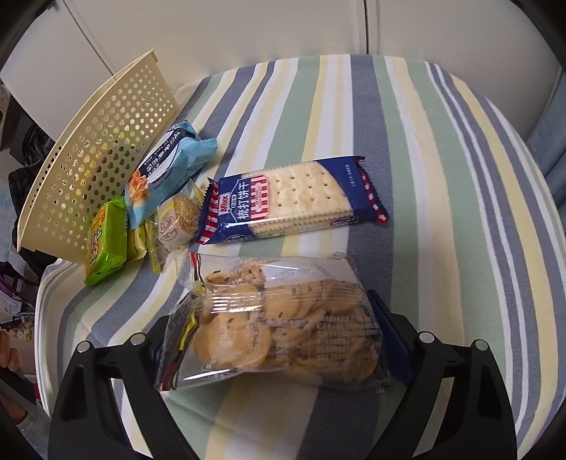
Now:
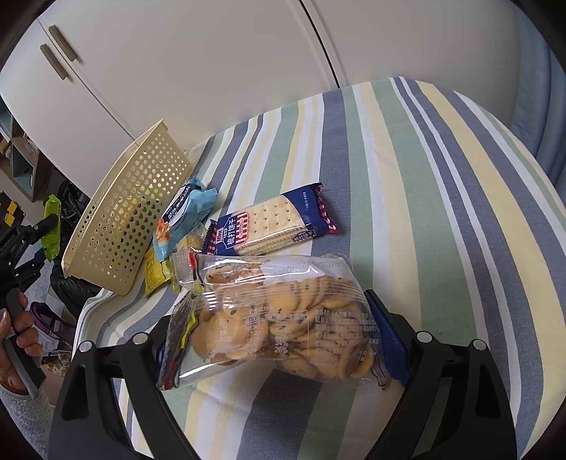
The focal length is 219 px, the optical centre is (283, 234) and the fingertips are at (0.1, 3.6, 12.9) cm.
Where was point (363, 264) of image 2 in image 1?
[407, 262]
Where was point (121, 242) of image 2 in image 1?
[85, 199]
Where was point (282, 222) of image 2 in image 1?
[319, 198]
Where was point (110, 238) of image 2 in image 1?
[71, 194]
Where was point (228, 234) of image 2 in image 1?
[239, 203]
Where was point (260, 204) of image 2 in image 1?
[284, 169]
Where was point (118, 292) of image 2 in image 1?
[79, 263]
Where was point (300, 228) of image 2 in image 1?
[344, 211]
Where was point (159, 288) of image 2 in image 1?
[131, 264]
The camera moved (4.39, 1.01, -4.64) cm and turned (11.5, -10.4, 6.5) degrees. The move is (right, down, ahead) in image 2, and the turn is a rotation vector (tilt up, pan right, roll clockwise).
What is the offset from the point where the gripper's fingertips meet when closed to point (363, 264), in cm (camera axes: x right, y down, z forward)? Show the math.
Same point in image 1: (407, 262)
Lens distortion: too large to triangulate
Depth by eye ≈ 14.3 cm
Right of the camera ≈ 5.5 cm
Down from the camera ≈ 2.1 cm
Offset = (right, down, depth) − fingertips = (5.5, 2.1, 14.3) − (0.1, 3.6, 12.9) = (5.4, -1.5, 1.4) cm
Between the fingers? no
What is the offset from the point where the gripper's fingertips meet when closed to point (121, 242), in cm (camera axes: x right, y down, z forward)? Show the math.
Same point in image 1: (85, 199)
Lens distortion: too large to triangulate
Depth by eye ≈ 23.5 cm
Right of the camera ≈ -21.7 cm
Down from the camera ≈ 1.1 cm
Offset = (right, down, depth) − fingertips = (-21.7, 1.1, 23.5) − (0.1, 3.6, 12.9) = (-21.8, -2.5, 10.6) cm
Between the fingers? no
